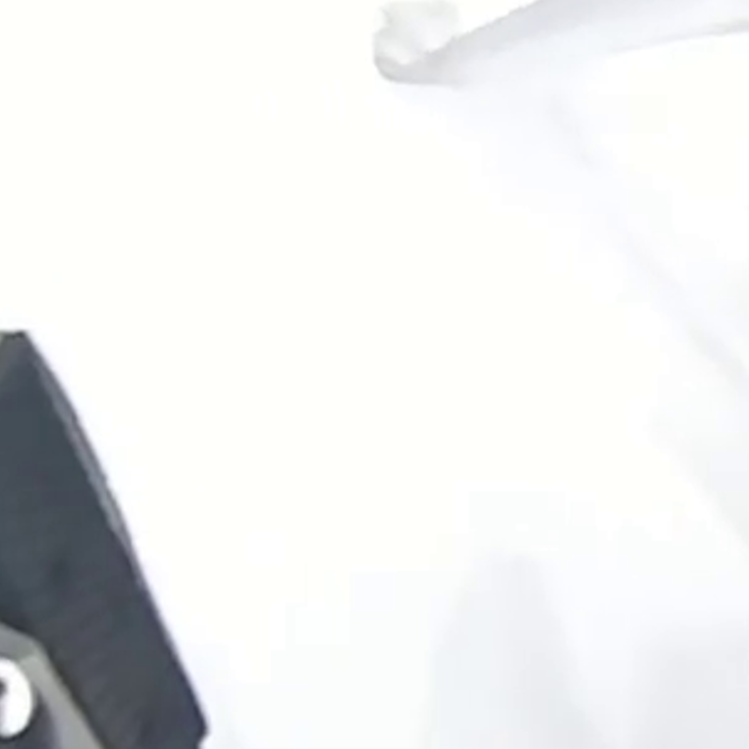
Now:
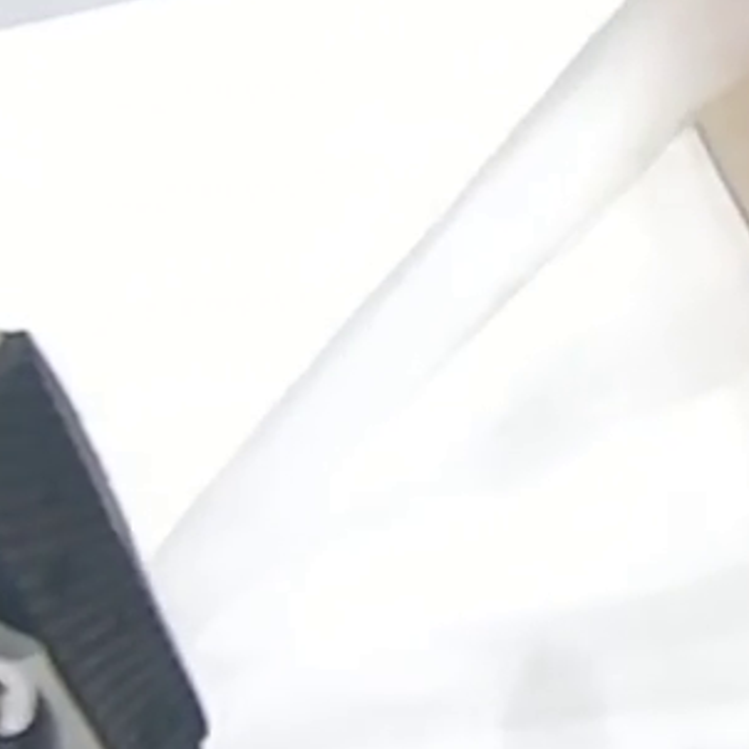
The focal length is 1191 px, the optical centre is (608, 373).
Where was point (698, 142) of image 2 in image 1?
out of view
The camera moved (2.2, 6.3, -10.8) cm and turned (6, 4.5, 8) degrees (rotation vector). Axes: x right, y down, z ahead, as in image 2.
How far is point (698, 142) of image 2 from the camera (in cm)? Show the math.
In image 1: out of view, so can't triangulate
Estimated depth ≈ 39.1 cm
